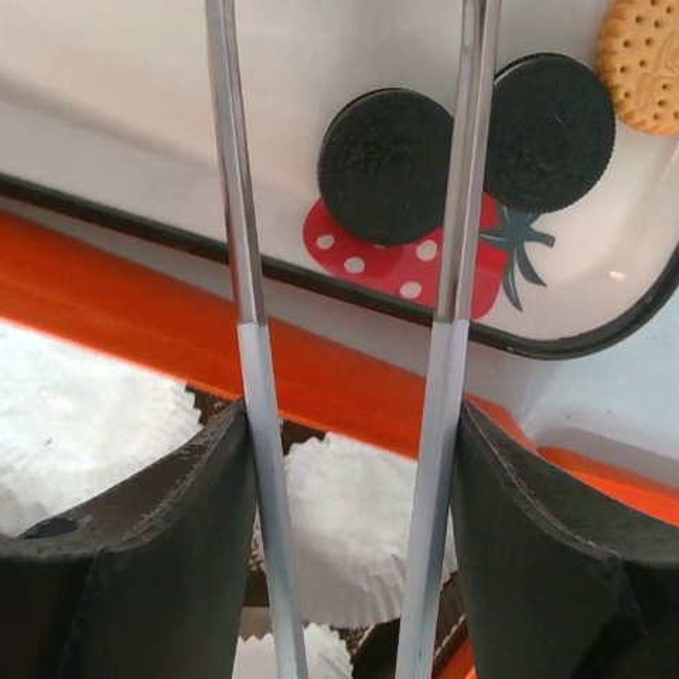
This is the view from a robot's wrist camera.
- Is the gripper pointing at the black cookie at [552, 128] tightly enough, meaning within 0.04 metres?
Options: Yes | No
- No
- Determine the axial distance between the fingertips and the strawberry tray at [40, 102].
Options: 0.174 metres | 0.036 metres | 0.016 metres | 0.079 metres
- 0.079 metres
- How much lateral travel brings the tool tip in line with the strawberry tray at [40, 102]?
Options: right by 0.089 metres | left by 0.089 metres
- left by 0.089 metres
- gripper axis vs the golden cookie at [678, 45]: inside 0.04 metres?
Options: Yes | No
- No
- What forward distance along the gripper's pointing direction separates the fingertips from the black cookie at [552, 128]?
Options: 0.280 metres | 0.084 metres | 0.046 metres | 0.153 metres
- 0.084 metres
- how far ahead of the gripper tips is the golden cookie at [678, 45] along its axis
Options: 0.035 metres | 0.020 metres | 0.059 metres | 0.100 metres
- 0.100 metres
